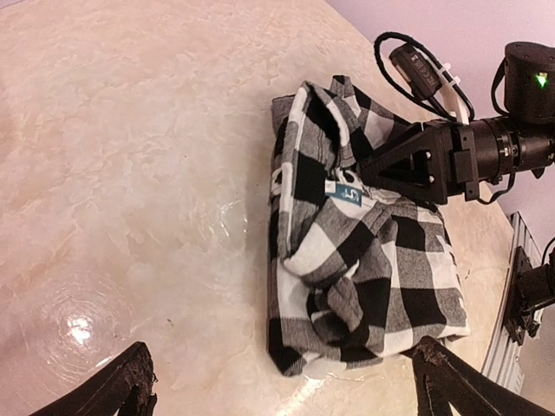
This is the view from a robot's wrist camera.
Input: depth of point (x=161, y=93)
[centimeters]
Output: 25
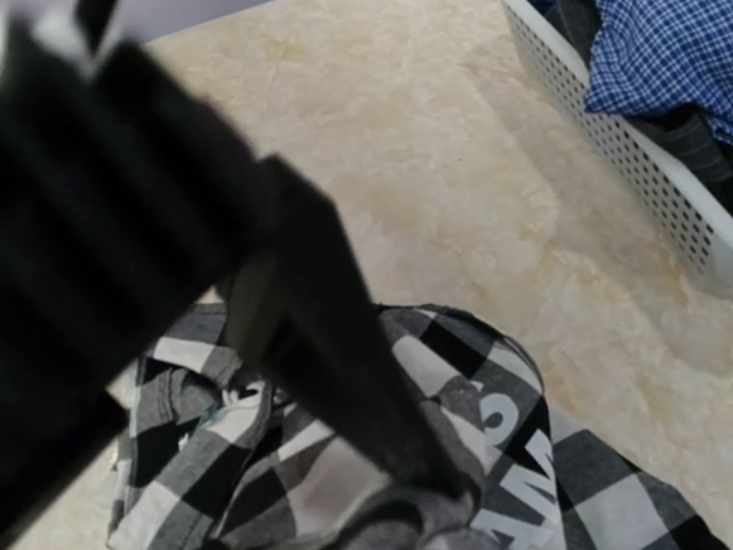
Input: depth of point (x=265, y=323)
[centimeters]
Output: 14
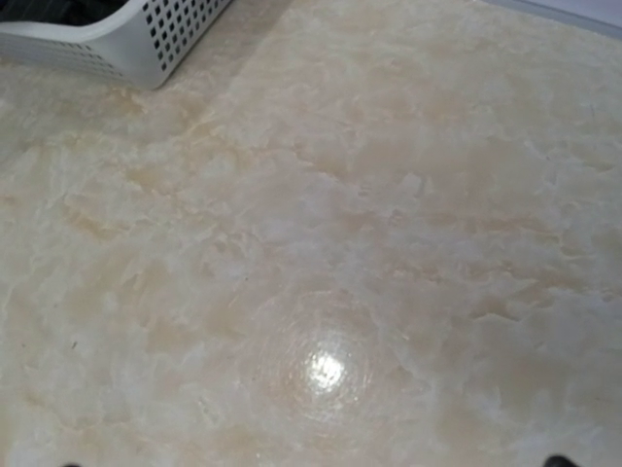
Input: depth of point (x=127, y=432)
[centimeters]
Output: 28
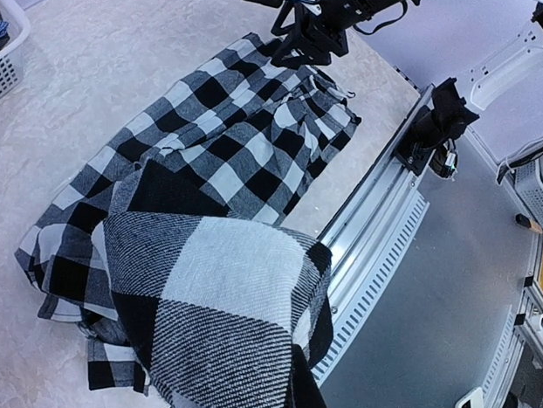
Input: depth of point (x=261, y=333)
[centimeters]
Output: 8
